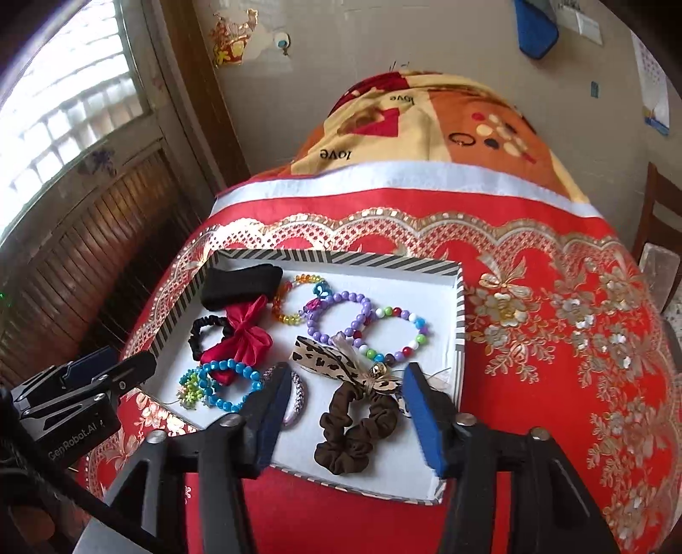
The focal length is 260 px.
Prompt: I'd like to know which is nearer the camera: the surface at (x=384, y=271) or the surface at (x=509, y=352).
Response: the surface at (x=509, y=352)

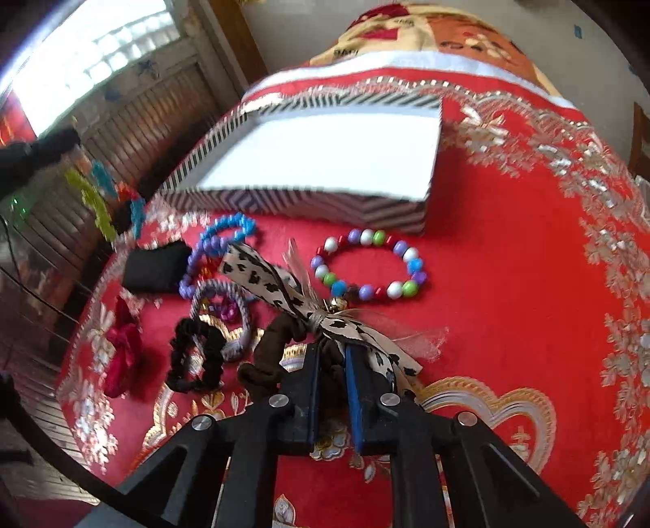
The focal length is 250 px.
Prompt: I'd like to know which is nearer the camera: the surface at (x=236, y=280) or the surface at (x=336, y=474).
Response: the surface at (x=336, y=474)

